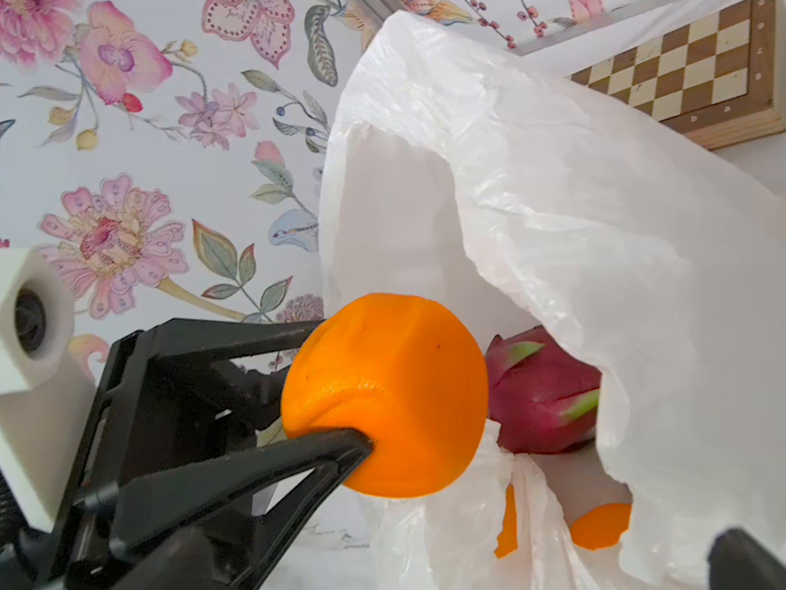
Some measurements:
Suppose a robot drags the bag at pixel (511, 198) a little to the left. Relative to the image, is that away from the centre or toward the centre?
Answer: toward the centre
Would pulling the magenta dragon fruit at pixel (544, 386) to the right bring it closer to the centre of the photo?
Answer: no
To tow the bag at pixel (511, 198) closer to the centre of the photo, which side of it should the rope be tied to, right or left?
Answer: left
